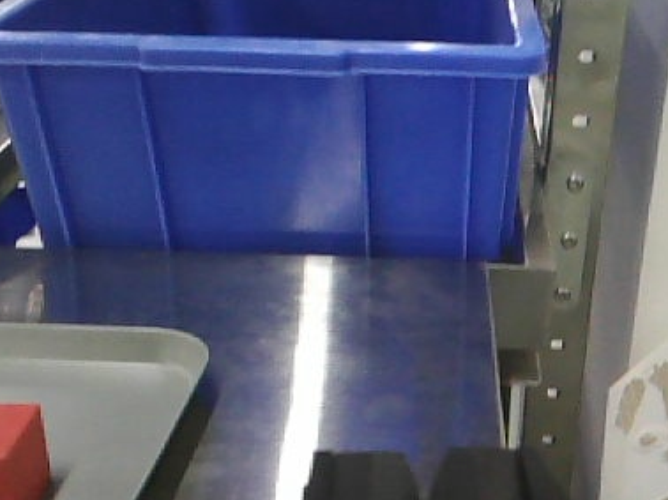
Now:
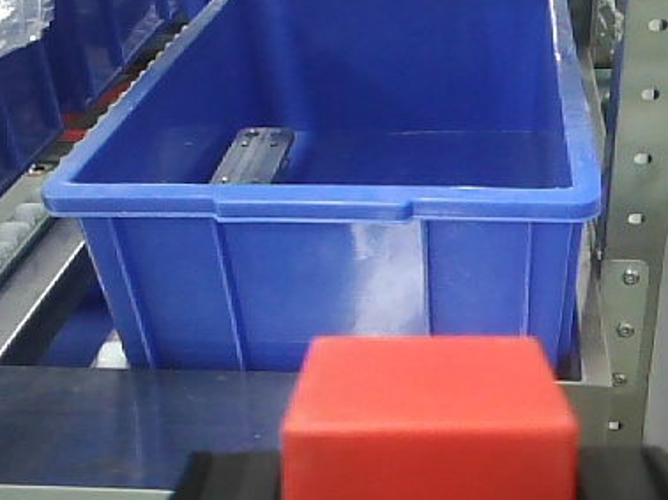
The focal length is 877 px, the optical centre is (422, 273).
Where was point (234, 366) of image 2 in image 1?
[158, 245]
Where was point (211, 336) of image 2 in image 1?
[134, 213]
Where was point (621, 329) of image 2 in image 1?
[564, 240]
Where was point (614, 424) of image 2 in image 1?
[557, 343]
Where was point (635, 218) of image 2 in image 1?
[580, 120]
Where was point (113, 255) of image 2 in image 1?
[29, 110]
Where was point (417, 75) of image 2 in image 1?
[361, 10]
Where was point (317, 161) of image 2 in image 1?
hidden
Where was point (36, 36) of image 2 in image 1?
out of view
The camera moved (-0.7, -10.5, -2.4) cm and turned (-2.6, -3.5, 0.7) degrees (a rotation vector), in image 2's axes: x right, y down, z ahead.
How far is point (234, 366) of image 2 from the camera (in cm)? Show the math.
Same point in image 1: (158, 245)
Lens distortion: small
Without the rotation = (158, 245) rotated by (2.6, 3.5, -0.7) degrees = (214, 209)
Disparity in y = 209 - 366 = -157 px
Pixels from centre = 209 - 273 = -64 px
Depth = (focal length * move down - pixels from centre * move ahead) / disparity = (877 * (-10.5) - (-64) * (-2.4)) / (-157) = (-9208.5 - 153.6) / (-157) = -9362.1 / (-157) = 59.6 cm
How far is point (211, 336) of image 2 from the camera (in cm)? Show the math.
Same point in image 1: (134, 213)
Lens distortion: small
Without the rotation = (134, 213) rotated by (2.6, 3.5, -0.7) degrees = (190, 177)
Disparity in y = 177 - 336 = -159 px
Pixels from centre = 177 - 273 = -96 px
Depth = (focal length * move down - pixels from centre * move ahead) / disparity = (877 * (-10.5) - (-96) * (-2.4)) / (-159) = (-9208.5 - 230.4) / (-159) = -9438.9 / (-159) = 59.4 cm
